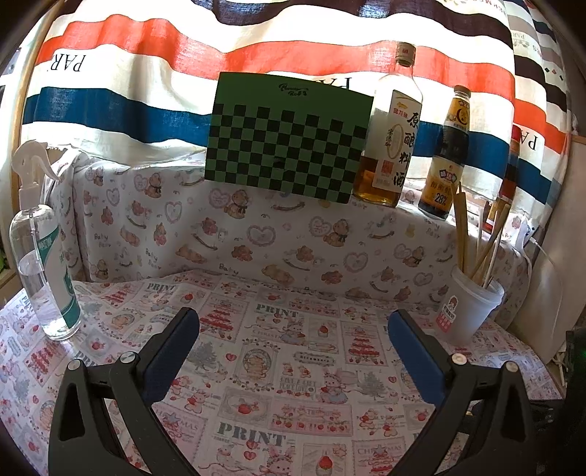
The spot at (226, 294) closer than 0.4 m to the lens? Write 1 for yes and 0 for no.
1

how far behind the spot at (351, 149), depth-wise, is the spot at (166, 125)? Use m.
It's 0.035 m deeper.

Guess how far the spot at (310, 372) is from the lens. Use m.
About 0.199 m from the camera.

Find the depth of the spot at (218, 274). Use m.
The spot at (218, 274) sits about 0.322 m away.

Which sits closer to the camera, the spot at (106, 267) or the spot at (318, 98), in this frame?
It's the spot at (318, 98).

